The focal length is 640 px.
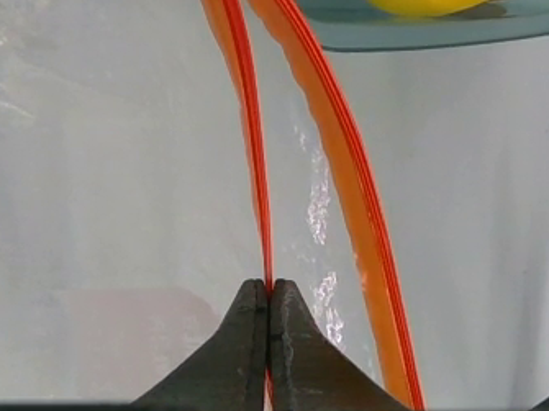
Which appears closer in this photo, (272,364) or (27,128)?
(272,364)

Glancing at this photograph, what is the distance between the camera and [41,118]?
0.882ft

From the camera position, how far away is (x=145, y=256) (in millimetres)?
315

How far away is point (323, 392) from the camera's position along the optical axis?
84mm

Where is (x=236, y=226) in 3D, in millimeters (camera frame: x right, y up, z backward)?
(-21, -12, -353)

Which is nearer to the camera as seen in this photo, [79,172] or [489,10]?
[79,172]

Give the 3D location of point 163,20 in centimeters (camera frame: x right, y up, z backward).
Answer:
(-5.2, 8.7, -30.1)

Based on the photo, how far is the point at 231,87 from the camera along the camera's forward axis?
0.335 metres

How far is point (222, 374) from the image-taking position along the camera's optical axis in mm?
91

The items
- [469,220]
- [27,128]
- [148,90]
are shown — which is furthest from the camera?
[469,220]

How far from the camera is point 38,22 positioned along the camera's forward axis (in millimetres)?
262

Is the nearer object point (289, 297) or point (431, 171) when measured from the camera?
point (289, 297)

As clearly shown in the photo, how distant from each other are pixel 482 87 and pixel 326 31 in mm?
275

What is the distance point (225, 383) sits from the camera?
3.45 inches

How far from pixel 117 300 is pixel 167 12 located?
13.9cm

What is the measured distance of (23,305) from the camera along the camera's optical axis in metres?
0.276

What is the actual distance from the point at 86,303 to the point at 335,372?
0.227 meters

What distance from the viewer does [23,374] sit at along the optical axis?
0.922ft

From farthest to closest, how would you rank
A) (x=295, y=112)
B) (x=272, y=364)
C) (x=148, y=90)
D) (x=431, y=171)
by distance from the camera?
(x=431, y=171), (x=295, y=112), (x=148, y=90), (x=272, y=364)

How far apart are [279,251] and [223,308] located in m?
0.050

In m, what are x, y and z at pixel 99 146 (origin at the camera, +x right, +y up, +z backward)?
(-0.079, 0.026, -0.289)

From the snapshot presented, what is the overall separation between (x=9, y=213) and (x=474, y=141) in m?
0.366

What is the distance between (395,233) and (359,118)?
0.309 feet
